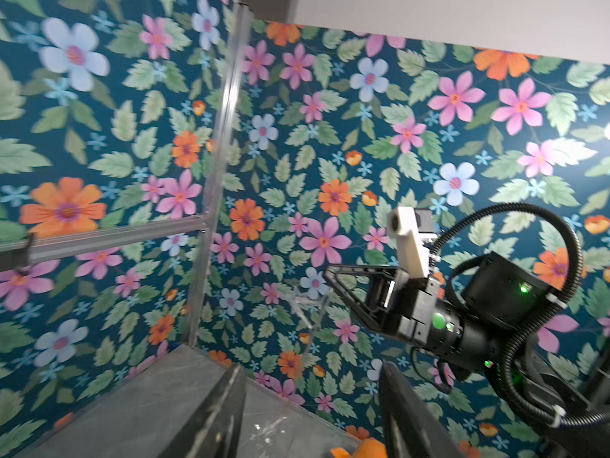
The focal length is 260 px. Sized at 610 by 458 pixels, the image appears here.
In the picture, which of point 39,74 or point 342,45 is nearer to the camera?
point 39,74

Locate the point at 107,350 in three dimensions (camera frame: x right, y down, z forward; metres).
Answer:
(-0.486, 0.282, 0.653)

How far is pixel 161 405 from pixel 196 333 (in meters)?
0.26

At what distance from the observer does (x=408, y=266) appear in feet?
0.94

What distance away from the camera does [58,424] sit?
0.57 metres

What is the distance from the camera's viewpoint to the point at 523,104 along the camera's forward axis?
1.623 feet

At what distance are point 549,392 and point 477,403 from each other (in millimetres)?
492

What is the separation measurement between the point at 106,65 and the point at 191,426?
1.910 ft

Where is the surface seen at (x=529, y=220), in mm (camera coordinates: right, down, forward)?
(477, -16, 520)

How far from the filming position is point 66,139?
43.6 cm

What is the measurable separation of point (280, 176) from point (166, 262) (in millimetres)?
384

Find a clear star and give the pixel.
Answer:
(306,302)

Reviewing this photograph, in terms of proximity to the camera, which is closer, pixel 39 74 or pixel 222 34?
pixel 39 74

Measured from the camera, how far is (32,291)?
0.47 m

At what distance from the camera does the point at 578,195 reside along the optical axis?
19.03 inches

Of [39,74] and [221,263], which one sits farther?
[221,263]

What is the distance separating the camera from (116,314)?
0.64m

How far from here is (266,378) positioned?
0.84 metres
